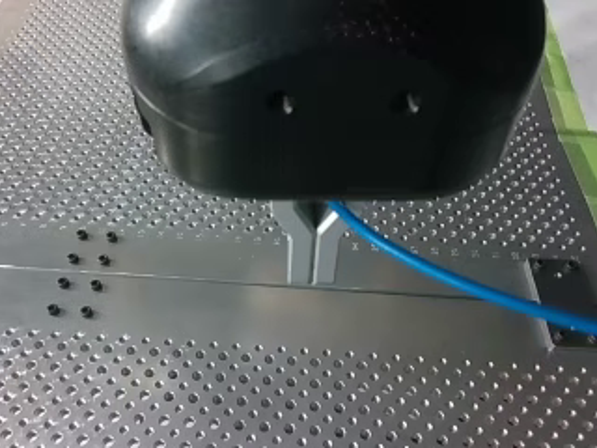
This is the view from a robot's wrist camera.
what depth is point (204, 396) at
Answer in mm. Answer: It's about 458 millimetres away.
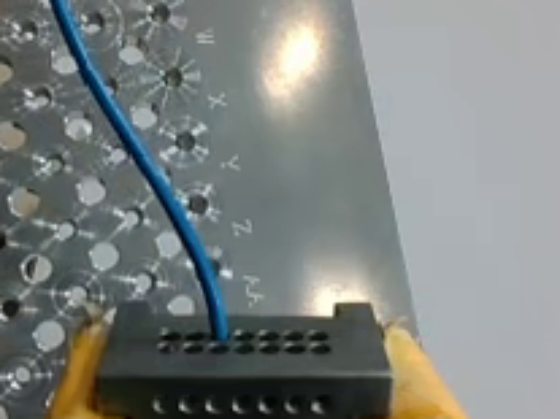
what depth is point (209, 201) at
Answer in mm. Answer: It's about 248 millimetres away.
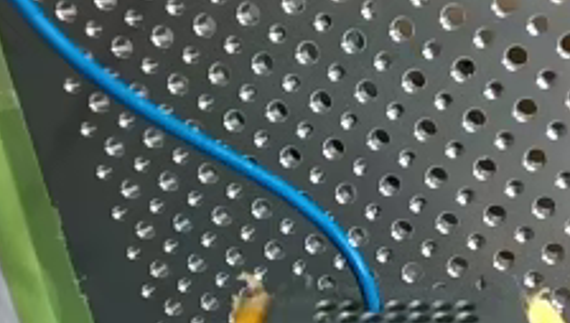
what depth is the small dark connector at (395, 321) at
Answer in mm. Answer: It's about 112 millimetres away.
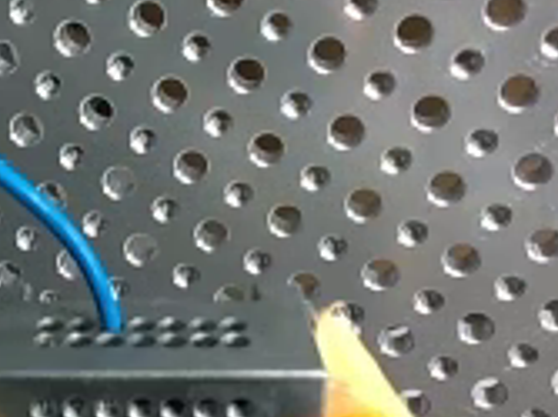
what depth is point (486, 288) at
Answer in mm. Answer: It's about 270 millimetres away.
